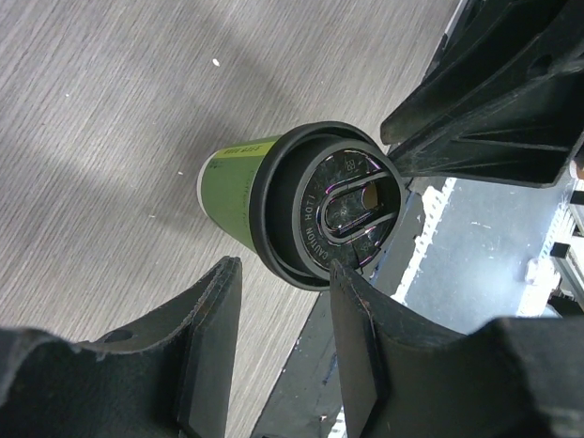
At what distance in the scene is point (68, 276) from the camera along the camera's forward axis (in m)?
0.22

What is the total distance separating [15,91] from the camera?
0.19m

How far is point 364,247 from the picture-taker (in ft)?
0.62

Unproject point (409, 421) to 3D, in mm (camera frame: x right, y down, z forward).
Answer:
(19, 33, 60)

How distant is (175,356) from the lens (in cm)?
6.2

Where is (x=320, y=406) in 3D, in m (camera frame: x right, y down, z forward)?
(0.029, 0.191, 0.373)

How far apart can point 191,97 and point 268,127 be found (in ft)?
0.21

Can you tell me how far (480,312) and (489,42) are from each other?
1.582 feet

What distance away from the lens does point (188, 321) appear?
0.08m

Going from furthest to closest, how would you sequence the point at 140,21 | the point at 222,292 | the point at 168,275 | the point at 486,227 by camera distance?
the point at 486,227 → the point at 168,275 → the point at 140,21 → the point at 222,292

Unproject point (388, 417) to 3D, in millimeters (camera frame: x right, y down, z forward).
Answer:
(18, 37, 68)

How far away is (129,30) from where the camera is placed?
0.22 meters

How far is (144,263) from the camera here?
0.25 metres

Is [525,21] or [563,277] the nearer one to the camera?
[525,21]

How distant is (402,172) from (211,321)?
139 mm

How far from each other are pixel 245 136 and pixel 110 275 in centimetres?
13.4

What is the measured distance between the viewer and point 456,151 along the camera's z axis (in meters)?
0.18

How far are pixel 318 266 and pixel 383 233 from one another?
0.04 m

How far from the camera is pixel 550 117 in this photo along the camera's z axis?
0.17m

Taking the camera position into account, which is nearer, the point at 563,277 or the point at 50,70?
the point at 50,70

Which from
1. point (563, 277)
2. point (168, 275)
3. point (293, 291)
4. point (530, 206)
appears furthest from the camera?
point (563, 277)

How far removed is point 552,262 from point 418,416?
79.8 cm

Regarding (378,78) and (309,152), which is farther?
(378,78)
